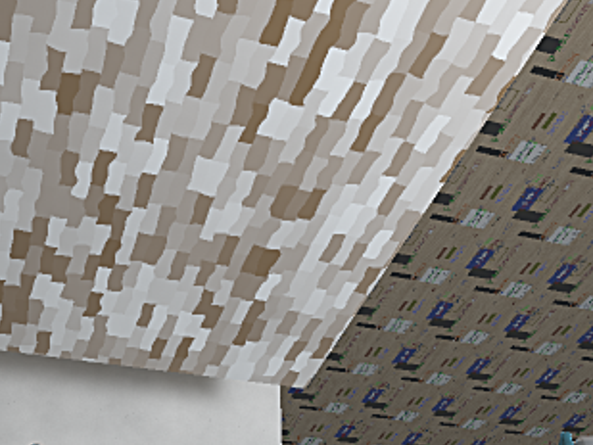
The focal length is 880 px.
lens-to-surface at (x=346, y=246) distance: 51 centimetres.
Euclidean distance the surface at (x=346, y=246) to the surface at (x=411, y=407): 197 centimetres.
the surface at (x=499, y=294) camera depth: 200 centimetres.
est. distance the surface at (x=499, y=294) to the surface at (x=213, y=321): 153 centimetres.
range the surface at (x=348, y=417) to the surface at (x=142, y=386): 180 centimetres.
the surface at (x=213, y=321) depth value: 56 centimetres.
